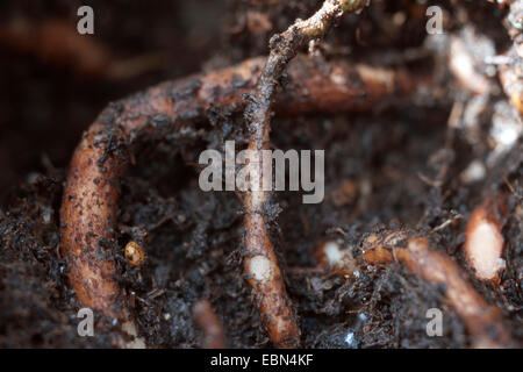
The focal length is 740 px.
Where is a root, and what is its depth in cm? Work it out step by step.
Location: (176, 116)
Endpoints: (64, 231), (406, 71)
Size in the image = sqrt((406 - 64)^2 + (231 - 71)^2) = 378 px
Physical size ≈ 6.0 cm
Distance from the camera = focal length * physical size / size in the image = 740 * 6.0 / 378 = 11.7 cm
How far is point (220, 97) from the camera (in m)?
0.12
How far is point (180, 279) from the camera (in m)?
0.11
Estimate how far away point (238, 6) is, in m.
0.14
